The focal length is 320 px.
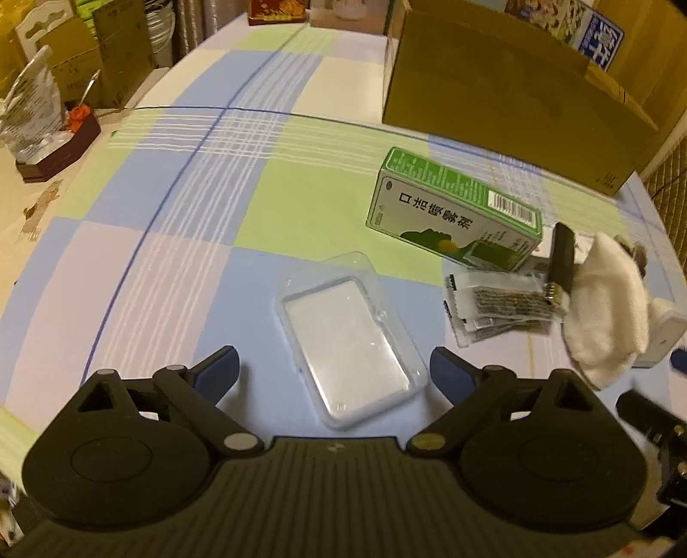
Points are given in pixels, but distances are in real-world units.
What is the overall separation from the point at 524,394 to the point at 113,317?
0.227 metres

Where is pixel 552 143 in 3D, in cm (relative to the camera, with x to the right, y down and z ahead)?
(24.1, -14.4, 27.6)

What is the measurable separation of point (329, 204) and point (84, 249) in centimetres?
20.4

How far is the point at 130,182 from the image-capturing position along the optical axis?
0.784 feet

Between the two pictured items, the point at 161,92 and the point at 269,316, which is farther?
the point at 161,92

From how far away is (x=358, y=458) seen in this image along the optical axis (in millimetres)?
56

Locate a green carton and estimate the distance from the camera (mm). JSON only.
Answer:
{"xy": [451, 215], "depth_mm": 196}

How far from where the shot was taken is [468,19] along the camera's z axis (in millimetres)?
325

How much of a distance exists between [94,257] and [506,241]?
300mm

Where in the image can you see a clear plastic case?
(350,337)

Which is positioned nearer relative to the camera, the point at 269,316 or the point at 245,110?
the point at 269,316

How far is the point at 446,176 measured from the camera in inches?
7.61

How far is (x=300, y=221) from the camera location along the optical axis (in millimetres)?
233

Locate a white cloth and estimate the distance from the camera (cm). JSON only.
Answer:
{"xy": [606, 309], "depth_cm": 15.9}

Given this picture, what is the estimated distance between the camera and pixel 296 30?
446mm

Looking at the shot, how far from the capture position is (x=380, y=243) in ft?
0.751

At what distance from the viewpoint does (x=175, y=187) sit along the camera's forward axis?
23.9 cm

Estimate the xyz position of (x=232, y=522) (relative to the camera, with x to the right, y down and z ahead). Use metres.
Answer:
(-0.016, 0.040, 0.038)

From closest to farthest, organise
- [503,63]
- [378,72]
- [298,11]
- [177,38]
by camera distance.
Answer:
1. [503,63]
2. [378,72]
3. [298,11]
4. [177,38]

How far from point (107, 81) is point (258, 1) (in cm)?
67.8
